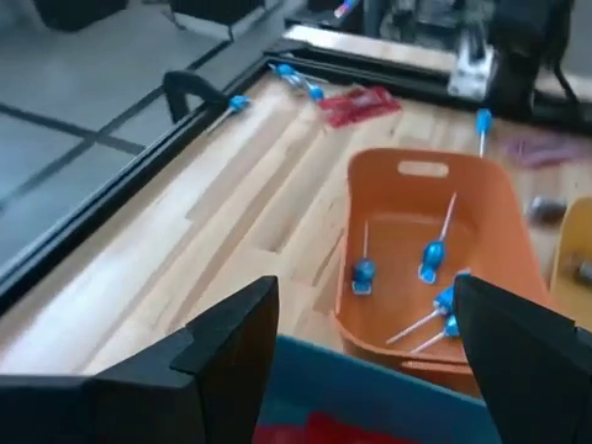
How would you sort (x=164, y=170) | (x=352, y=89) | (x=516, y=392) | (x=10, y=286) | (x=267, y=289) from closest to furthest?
(x=516, y=392)
(x=267, y=289)
(x=10, y=286)
(x=164, y=170)
(x=352, y=89)

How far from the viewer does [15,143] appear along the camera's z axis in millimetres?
2106

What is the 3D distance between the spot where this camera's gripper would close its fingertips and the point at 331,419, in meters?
0.200

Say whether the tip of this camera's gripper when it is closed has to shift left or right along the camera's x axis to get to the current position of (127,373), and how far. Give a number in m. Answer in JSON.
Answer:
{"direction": "left", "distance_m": 0.044}

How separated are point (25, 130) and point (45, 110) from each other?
0.194 metres

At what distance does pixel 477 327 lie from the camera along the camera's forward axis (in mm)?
88

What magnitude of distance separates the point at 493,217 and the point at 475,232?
0.032m

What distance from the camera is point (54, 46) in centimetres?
290.6

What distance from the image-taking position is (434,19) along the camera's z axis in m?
2.389

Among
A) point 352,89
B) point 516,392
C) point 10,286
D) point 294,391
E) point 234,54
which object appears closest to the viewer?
point 516,392

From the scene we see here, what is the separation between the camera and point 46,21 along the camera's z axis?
3105 millimetres

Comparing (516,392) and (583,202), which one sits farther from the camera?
(583,202)

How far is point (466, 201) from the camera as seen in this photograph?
37.7 centimetres

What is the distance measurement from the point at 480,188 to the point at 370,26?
1.441 metres

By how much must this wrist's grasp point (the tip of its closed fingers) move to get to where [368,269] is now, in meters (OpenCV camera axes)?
(0.042, 0.021, 0.234)

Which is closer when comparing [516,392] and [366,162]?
[516,392]

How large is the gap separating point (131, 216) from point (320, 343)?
0.244 m

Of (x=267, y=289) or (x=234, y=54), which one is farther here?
(x=234, y=54)

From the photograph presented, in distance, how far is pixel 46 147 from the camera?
2.070m

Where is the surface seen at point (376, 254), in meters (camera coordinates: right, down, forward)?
(0.078, 0.031, 0.376)

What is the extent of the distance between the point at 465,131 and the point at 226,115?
324mm

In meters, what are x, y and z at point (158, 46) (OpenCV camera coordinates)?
(-0.944, -1.217, 2.866)

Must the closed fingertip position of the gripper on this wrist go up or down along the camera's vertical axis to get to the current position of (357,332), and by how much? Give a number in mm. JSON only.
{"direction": "down", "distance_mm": 68}

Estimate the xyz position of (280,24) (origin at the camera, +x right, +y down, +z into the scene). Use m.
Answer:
(-0.113, -1.535, 3.124)

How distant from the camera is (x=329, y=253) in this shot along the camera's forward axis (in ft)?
1.266

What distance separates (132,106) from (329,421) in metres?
2.377

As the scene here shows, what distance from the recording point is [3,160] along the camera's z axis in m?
2.010
